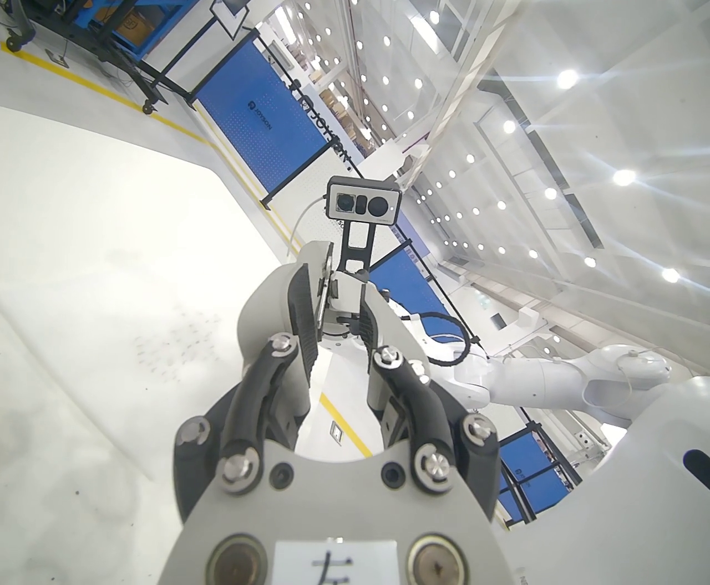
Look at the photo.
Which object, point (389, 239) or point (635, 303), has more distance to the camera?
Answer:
point (635, 303)
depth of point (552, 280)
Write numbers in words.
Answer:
five hundred seventy-five centimetres
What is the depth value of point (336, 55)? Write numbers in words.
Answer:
five hundred ninety-three centimetres
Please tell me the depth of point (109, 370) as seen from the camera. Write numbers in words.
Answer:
twenty-three centimetres
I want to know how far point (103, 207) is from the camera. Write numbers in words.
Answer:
thirty-two centimetres
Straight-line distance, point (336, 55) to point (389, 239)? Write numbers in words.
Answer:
five hundred sixty-eight centimetres
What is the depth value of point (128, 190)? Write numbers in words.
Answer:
thirty-eight centimetres
